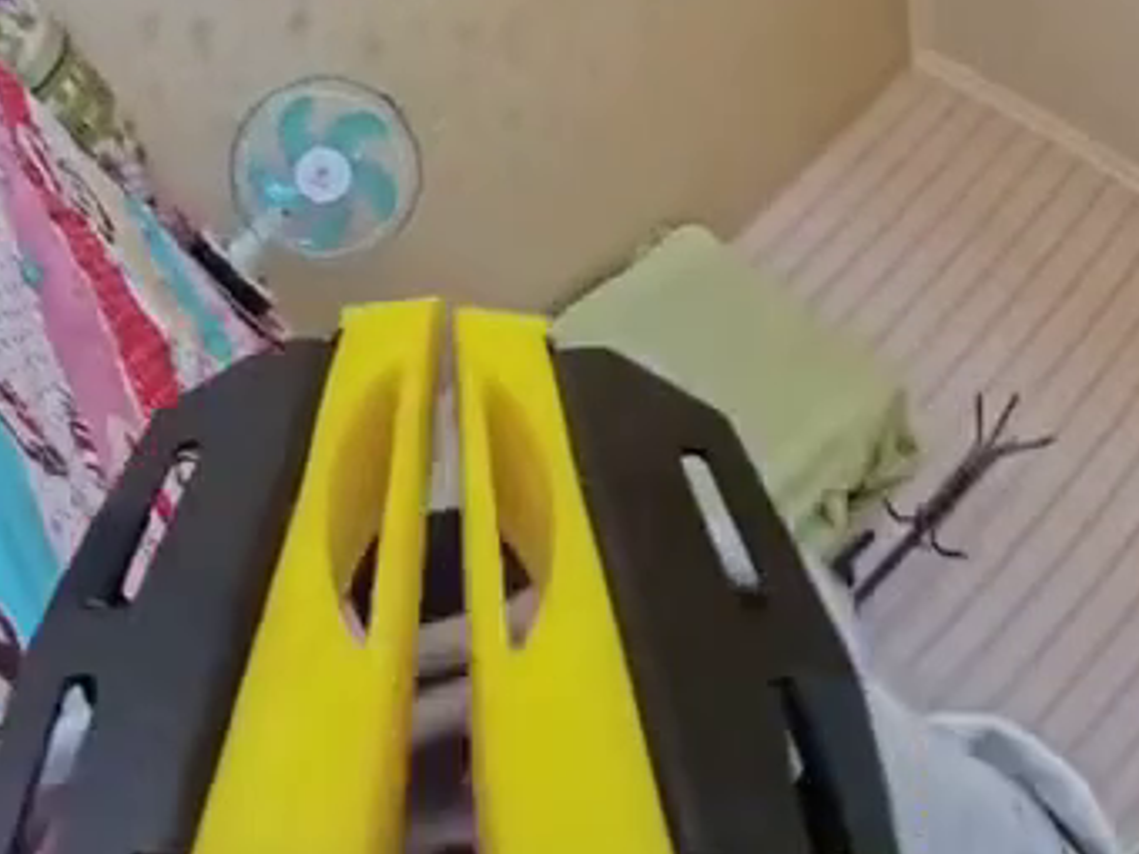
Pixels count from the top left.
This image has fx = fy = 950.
the small fan near [316, 162] physical width: 0.44 meters
